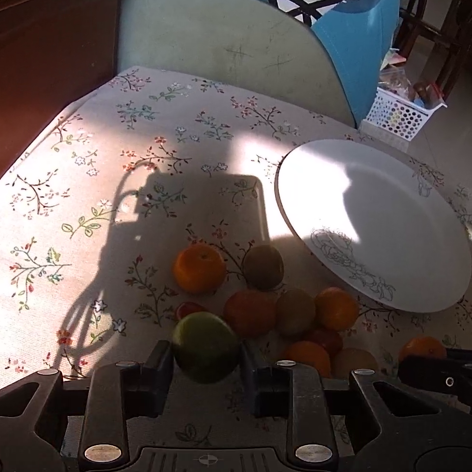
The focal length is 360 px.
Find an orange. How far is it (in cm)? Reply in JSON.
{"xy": [199, 269], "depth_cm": 21.0}
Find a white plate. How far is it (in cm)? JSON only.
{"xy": [375, 223], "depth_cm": 28.5}
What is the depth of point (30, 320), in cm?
18.9
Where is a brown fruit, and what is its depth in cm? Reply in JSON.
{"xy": [250, 310], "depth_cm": 19.6}
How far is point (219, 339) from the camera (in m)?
0.136
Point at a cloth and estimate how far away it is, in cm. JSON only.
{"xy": [57, 273], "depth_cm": 21.2}
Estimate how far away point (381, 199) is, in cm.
30.7
